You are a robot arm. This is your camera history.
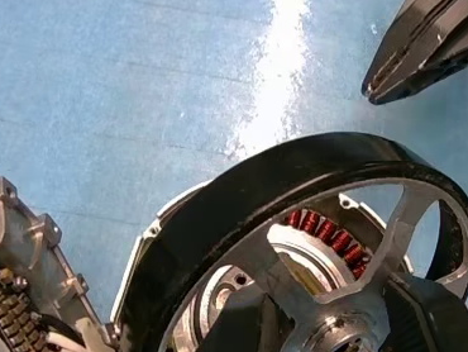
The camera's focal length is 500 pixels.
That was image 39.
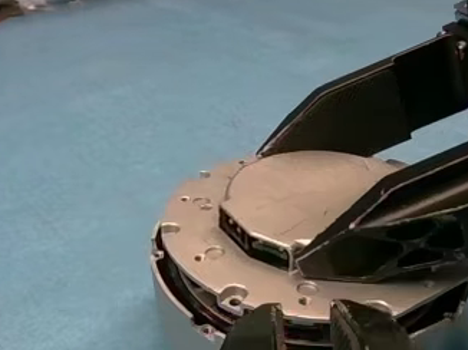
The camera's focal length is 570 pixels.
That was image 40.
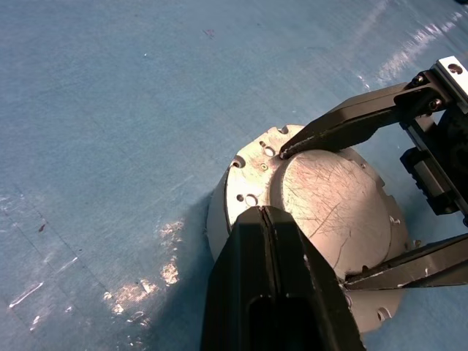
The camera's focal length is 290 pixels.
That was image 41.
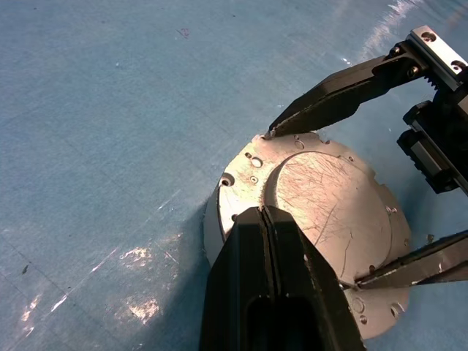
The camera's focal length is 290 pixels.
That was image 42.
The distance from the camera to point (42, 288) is 111 mm.
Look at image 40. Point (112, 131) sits 304 mm from the camera.
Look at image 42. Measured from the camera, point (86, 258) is 121 mm away.
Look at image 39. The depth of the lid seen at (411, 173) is 88 mm.
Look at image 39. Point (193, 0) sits 242 mm from the camera.
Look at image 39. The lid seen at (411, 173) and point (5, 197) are 88 mm apart.
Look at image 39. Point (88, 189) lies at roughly 197 mm from the camera.
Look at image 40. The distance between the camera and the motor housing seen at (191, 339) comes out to 145 mm.
